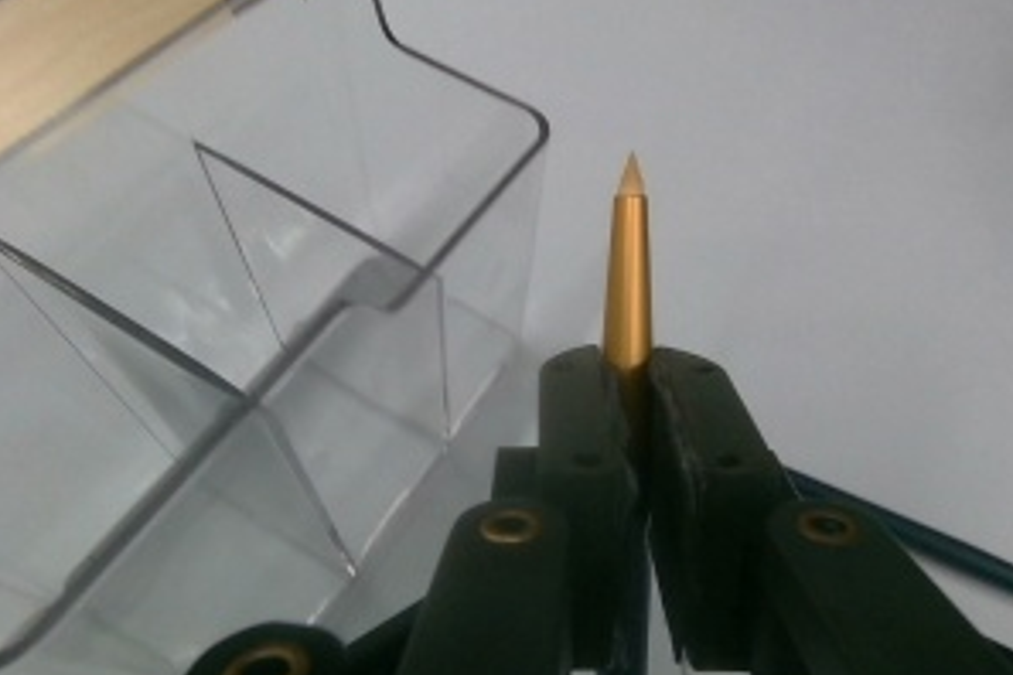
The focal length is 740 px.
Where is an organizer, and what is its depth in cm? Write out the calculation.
Pixel: (233, 233)
Endpoints: (38, 138), (346, 584)
Span in pixels = √((346 − 38)² + (584 − 138)²) = 542 px
Actual span ≈ 11.1 cm
Depth = focal length × actual span / span in pixels = 740 × 11.1 / 542 = 15.2 cm
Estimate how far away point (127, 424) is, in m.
0.198
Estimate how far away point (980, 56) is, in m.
0.318
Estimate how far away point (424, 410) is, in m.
0.167
